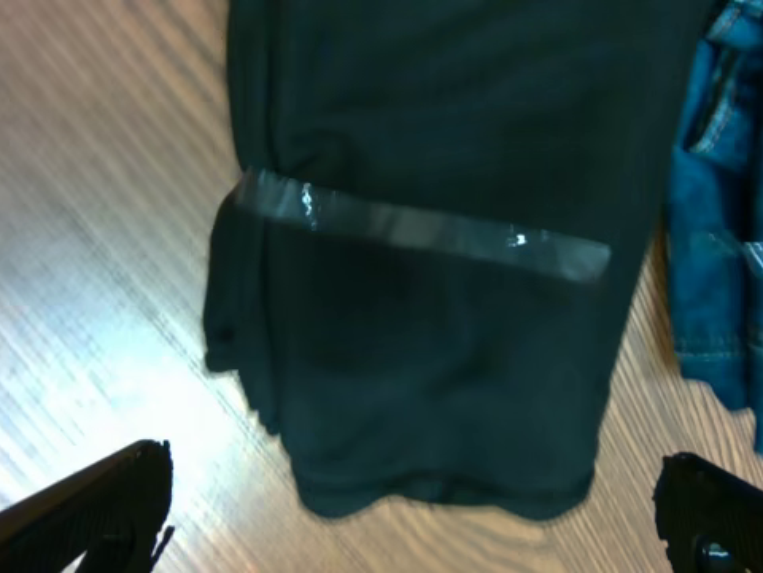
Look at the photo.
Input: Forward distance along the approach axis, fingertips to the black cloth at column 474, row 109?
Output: Approx. 0.100 m
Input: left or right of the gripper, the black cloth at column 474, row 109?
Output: Right
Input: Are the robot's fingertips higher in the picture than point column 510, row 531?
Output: Yes
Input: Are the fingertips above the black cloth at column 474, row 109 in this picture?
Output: No
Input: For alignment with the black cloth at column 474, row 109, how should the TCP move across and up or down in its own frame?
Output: Right by 0.018 m, up by 0.051 m
